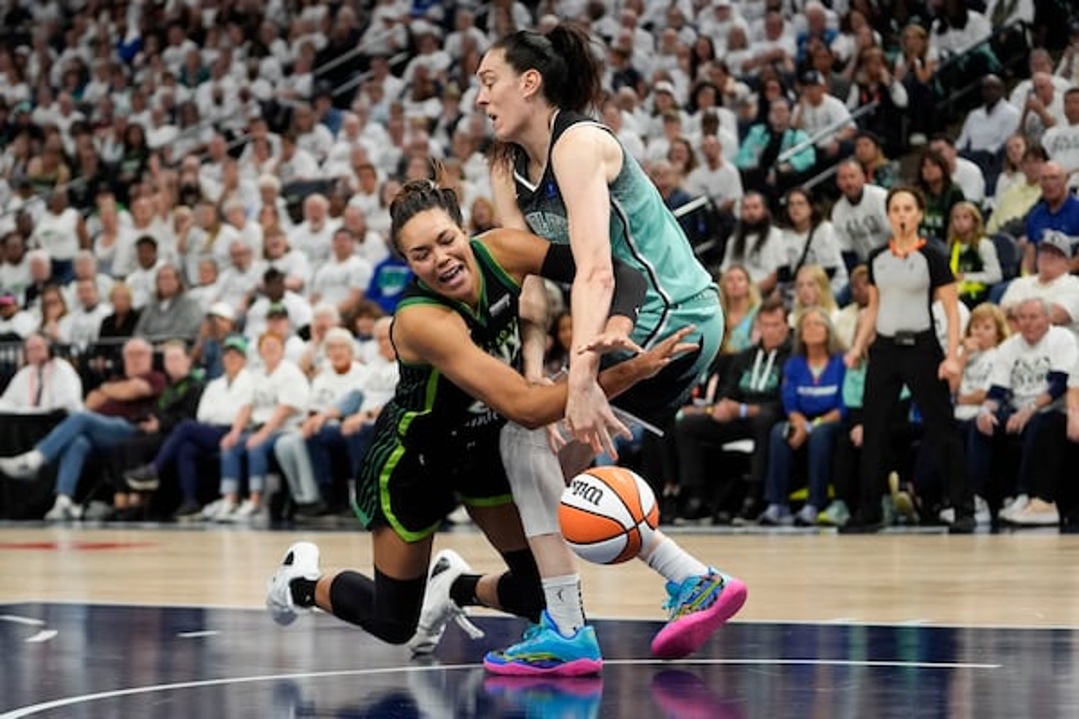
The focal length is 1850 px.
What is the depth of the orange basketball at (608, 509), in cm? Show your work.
Opposite edges: (558, 515), (659, 515)
Real span ~ 25.2 cm
Apparent span = 659 - 558 = 101 px
Depth = focal length * real span / apparent span = 1850 * 25.2 / 101 = 461.6 cm
